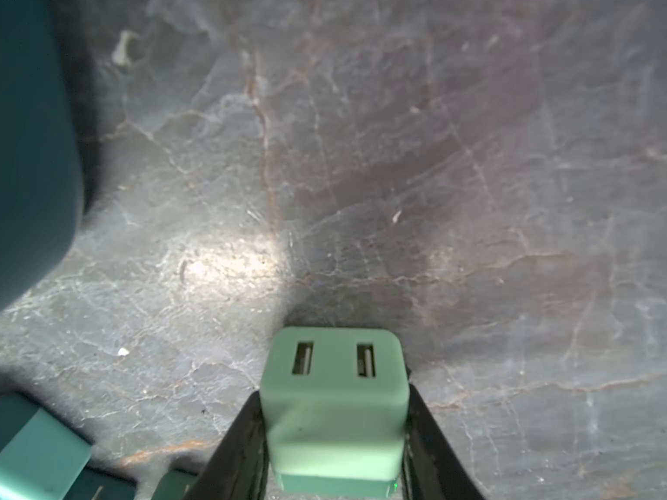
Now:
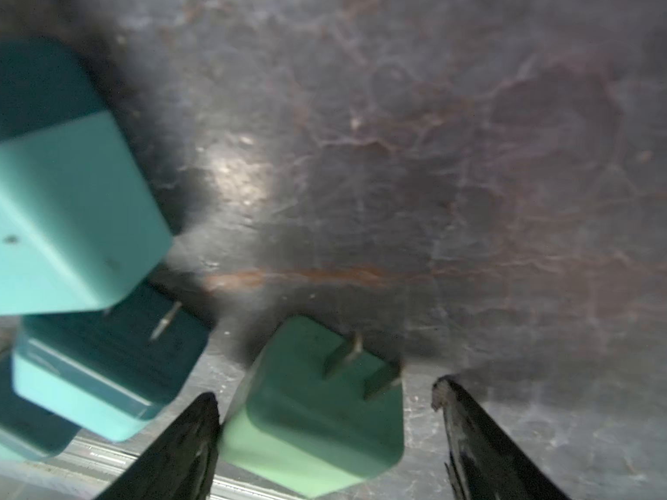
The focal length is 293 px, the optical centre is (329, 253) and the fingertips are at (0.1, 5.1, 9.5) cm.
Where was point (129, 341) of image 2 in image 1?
out of view
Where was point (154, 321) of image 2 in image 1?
out of view
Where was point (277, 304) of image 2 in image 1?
[162, 464]
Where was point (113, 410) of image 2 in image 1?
out of view
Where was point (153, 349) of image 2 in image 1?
out of view
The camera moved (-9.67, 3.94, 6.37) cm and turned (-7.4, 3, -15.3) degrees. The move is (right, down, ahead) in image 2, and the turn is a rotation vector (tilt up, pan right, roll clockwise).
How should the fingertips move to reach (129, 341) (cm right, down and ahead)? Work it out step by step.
In image 1: out of view, so can't triangulate
Estimated depth ≈ 7.8 cm
Right of the camera = (x − centre x) × depth / focal length = (129 − 329) × 7.8 / 293 = -5.3 cm
Down from the camera = (y − centre y) × depth / focal length = (341 − 253) × 7.8 / 293 = 2.3 cm
From the fingertips = (right, down, depth) − fingertips = (-5.3, 2.3, 7.8) − (0.1, 5.1, 9.5) = (-5.4, -2.8, -1.7) cm
Would closing now pinch that exact spot? no
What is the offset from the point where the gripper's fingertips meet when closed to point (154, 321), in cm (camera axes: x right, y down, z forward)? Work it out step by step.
In image 1: out of view, so can't triangulate
Estimated depth ≈ 8.4 cm
Right of the camera = (x − centre x) × depth / focal length = (154 − 329) × 8.4 / 293 = -5.0 cm
Down from the camera = (y − centre y) × depth / focal length = (321 − 253) × 8.4 / 293 = 1.9 cm
From the fingertips = (right, down, depth) − fingertips = (-5.0, 1.9, 8.4) − (0.1, 5.1, 9.5) = (-5.1, -3.2, -1.1) cm
Would closing now pinch that exact spot? no
